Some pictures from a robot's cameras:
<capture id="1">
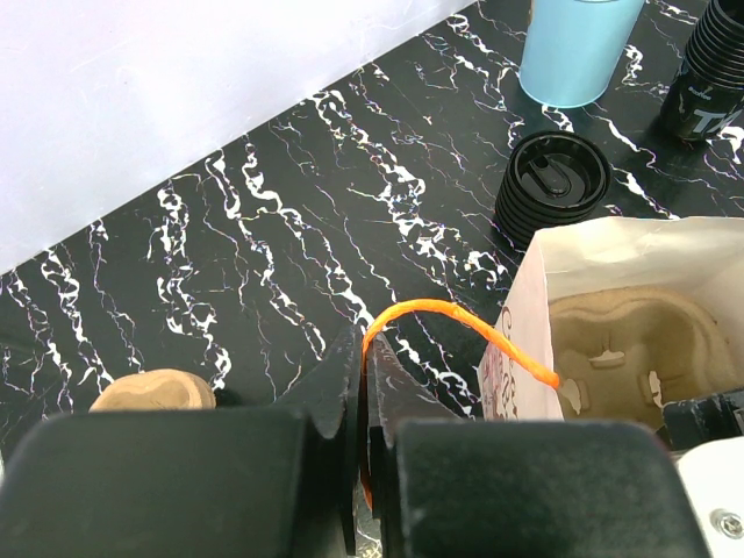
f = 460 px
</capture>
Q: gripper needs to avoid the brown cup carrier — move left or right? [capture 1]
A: Right
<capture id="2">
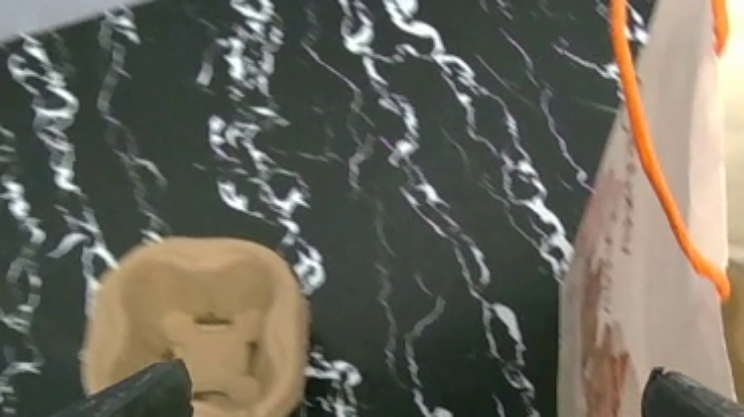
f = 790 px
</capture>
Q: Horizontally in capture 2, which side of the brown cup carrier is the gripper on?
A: Right
